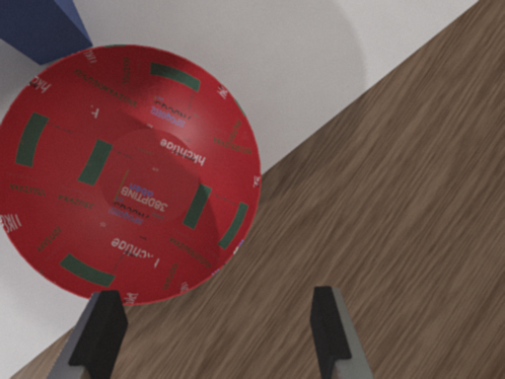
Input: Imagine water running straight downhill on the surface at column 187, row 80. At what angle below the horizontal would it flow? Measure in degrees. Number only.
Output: 65
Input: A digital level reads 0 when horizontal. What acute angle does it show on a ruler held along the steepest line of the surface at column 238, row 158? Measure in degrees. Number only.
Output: 55
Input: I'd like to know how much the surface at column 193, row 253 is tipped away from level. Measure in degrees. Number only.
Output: 51
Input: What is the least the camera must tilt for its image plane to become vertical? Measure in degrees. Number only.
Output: 83
